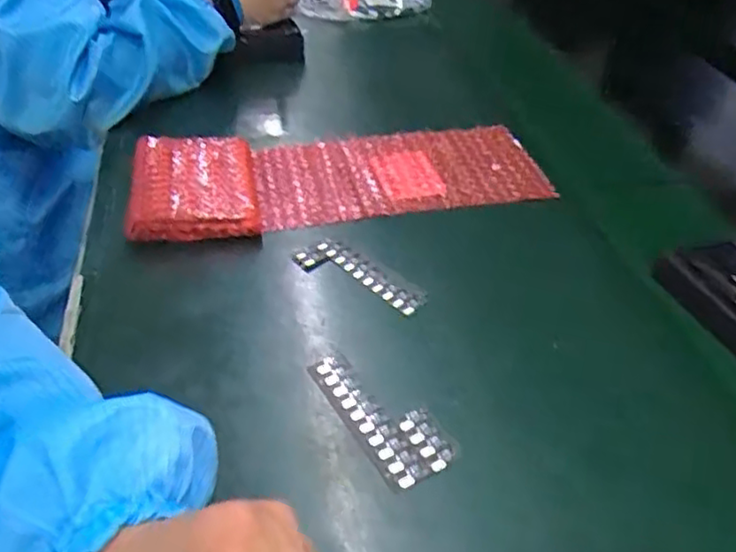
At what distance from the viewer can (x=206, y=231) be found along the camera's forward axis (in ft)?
1.67

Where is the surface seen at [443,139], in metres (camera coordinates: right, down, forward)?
(0.069, -0.124, 0.632)

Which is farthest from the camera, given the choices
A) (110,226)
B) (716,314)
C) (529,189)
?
(529,189)

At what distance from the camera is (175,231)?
0.50 m

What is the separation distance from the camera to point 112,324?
463 millimetres

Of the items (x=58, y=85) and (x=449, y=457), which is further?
(x=58, y=85)

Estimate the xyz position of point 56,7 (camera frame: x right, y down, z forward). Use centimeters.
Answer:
(-27.0, -23.3, 60.2)

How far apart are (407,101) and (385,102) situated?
3.7 cm

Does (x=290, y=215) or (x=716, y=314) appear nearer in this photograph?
(x=716, y=314)

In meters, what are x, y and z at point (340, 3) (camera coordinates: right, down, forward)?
(-0.037, -0.357, 0.913)

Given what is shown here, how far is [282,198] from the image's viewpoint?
55.6cm

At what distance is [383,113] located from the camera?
0.90 m

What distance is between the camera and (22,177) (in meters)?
0.75

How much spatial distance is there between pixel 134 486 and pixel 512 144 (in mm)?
443

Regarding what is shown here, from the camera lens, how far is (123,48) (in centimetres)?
63.4

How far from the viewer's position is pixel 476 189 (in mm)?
573

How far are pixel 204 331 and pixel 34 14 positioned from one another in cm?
35.0

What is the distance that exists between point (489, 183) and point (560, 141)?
20.08 inches

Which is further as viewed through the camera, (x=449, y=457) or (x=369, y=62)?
(x=369, y=62)

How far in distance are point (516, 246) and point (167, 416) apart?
0.991 ft

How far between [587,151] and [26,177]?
734 millimetres

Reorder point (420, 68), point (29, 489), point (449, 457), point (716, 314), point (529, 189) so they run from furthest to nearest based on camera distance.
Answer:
point (420, 68)
point (529, 189)
point (716, 314)
point (449, 457)
point (29, 489)

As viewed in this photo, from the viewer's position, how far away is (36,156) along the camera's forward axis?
745mm
